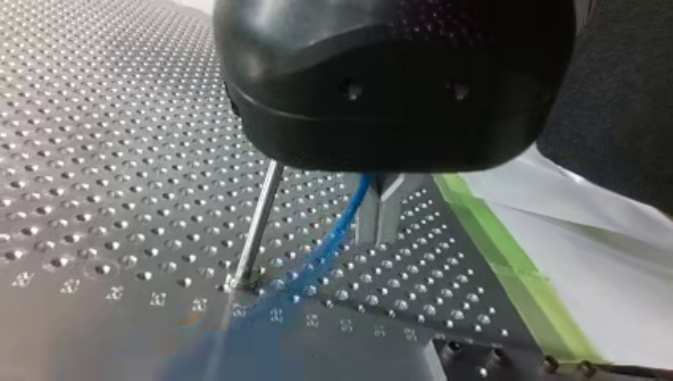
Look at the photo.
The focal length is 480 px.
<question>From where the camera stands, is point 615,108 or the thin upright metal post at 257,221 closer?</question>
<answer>The thin upright metal post at 257,221</answer>
